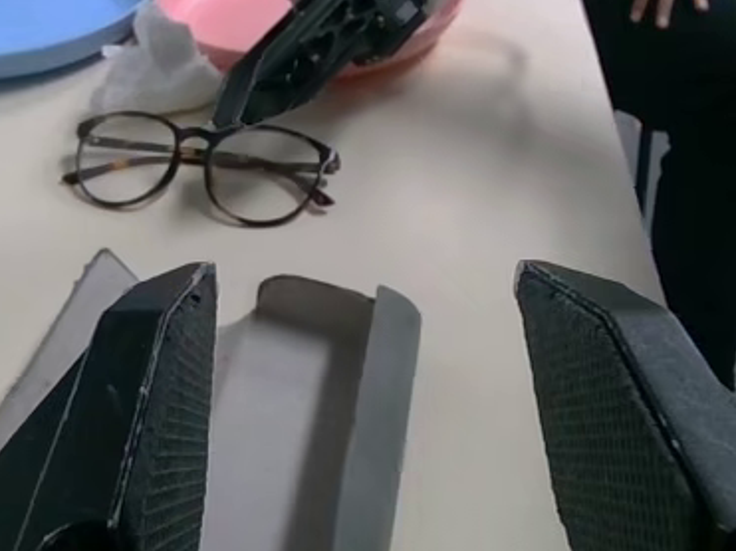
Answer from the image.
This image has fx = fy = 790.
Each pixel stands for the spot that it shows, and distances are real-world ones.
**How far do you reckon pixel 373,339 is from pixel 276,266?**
8.0 cm

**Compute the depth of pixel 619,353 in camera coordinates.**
7.6 cm

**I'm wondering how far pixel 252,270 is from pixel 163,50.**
14.5 cm

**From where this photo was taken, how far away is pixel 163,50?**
38.2 cm

